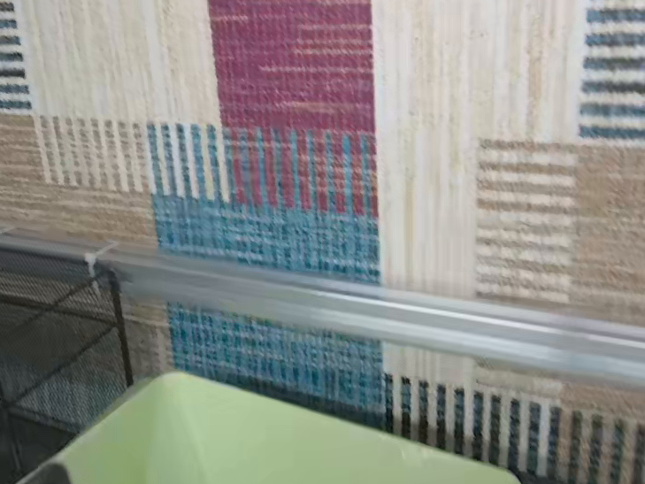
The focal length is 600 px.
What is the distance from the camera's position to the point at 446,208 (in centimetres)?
42.7

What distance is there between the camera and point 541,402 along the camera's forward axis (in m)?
0.454

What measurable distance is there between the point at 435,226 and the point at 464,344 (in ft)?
0.263

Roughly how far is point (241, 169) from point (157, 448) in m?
0.209

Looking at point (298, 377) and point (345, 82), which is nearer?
point (345, 82)

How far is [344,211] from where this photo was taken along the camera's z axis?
1.520 ft

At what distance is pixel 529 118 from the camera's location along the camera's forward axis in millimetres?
378

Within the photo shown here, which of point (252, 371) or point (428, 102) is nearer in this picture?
point (428, 102)

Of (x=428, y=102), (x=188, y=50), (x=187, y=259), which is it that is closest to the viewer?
(x=428, y=102)

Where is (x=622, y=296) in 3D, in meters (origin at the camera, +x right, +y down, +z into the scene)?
(0.206, 0.034, 0.398)

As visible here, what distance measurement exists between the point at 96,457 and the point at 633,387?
37.5cm

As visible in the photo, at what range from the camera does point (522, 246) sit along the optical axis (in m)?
0.414

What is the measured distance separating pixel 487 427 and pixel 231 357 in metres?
0.233

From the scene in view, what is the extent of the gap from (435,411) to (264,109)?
10.42 inches

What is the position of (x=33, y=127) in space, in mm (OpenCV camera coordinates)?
(-263, -101, 566)

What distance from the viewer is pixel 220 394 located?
47.5 cm

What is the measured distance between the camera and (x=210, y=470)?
0.496m

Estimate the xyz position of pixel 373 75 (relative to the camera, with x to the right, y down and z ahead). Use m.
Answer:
(0.038, -0.111, 0.412)

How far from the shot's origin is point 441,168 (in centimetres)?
41.7

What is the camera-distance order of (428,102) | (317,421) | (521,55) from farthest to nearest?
(317,421) → (428,102) → (521,55)

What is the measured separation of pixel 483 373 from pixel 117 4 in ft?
1.307

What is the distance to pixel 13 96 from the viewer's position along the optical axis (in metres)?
0.561

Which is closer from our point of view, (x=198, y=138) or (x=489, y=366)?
(x=489, y=366)
